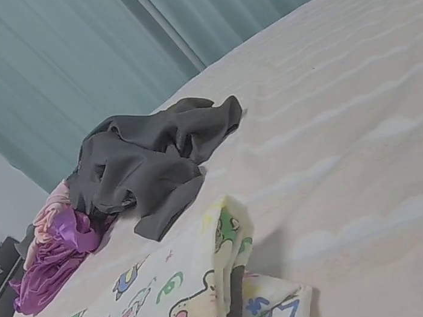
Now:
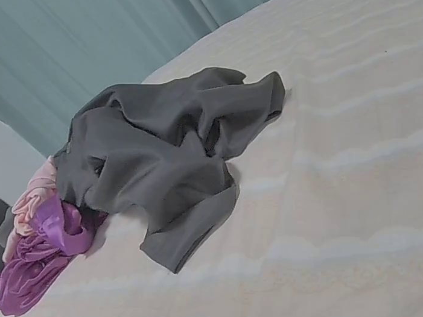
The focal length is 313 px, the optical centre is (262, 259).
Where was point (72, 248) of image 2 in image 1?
[83, 245]
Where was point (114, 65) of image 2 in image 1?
[115, 110]
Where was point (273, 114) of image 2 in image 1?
[231, 127]
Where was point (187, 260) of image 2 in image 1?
[167, 231]
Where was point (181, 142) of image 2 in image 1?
[164, 151]
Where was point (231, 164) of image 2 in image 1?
[202, 166]
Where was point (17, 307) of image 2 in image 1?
[36, 305]
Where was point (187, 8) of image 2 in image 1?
[178, 55]
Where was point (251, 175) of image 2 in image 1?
[213, 168]
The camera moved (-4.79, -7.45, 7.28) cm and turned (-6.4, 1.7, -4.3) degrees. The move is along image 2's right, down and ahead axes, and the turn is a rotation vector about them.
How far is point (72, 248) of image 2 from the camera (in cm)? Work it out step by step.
Match in image 1: (83, 245)
Lens distortion: too large to triangulate
Depth ≈ 34.1 cm
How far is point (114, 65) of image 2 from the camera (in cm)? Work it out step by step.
Match in image 1: (115, 110)
Lens distortion: too large to triangulate
Depth ≈ 135.4 cm
